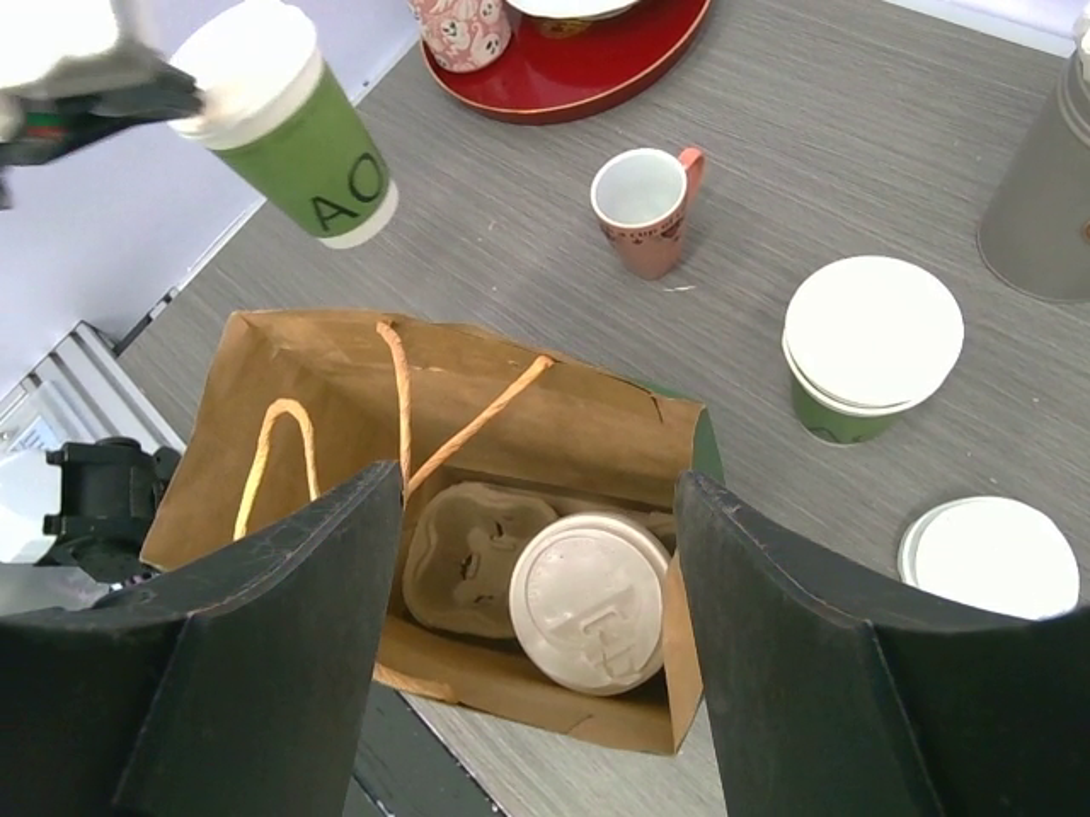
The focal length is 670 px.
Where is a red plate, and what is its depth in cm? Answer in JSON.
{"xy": [566, 68], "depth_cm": 64.7}
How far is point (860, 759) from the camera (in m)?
0.066
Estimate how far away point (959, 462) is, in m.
0.438
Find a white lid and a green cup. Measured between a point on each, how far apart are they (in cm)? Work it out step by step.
White lid: at (872, 324), depth ≈ 35.8 cm
Green cup: at (281, 123), depth ≈ 33.0 cm
Offset across the image ≈ 32.3 cm
Depth offset = 35.8 - 33.0 = 2.8 cm
Distance = sqrt(offset across the image^2 + depth offset^2) = sqrt(32.3^2 + 2.8^2) = 32.4 cm
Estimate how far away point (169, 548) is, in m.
0.271
